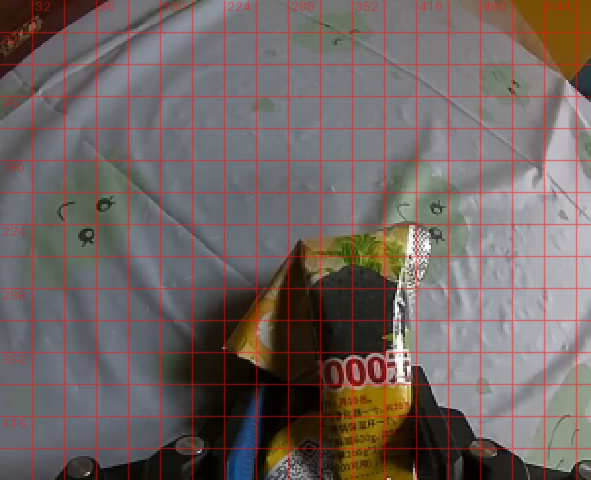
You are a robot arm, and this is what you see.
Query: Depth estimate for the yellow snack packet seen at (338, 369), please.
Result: 0.092 m.
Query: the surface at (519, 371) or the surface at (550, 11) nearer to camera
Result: The surface at (519, 371).
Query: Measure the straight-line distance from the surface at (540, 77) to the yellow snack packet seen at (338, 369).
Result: 0.315 m.
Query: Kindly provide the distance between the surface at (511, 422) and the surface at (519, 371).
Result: 0.023 m.
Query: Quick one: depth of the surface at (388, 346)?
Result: 0.093 m.
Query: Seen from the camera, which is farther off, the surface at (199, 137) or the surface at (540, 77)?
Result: The surface at (540, 77).
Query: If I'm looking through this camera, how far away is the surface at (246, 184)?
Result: 0.156 m.
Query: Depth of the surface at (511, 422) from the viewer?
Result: 0.122 m.
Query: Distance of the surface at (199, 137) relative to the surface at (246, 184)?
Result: 0.035 m.
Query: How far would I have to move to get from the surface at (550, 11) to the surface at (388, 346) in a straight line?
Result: 0.863 m.
